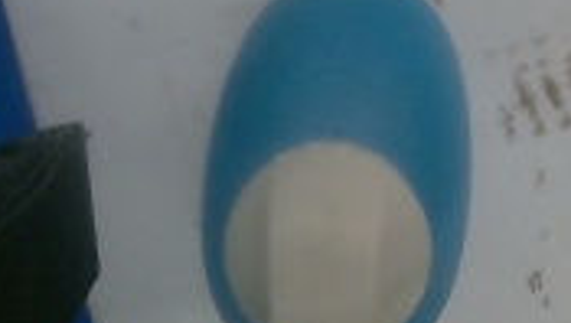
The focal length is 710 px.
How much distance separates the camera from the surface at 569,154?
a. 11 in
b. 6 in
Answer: a
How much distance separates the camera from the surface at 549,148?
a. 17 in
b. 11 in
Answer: b
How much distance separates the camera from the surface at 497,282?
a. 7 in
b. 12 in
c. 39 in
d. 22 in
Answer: b
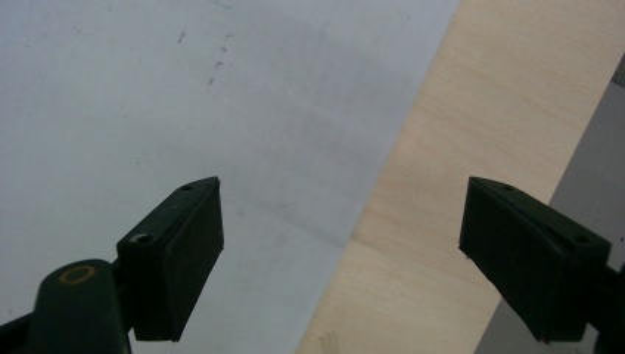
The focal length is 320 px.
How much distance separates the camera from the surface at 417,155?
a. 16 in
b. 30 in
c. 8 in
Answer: c
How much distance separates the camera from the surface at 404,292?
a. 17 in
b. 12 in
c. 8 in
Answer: c
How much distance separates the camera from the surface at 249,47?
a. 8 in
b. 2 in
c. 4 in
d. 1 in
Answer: a
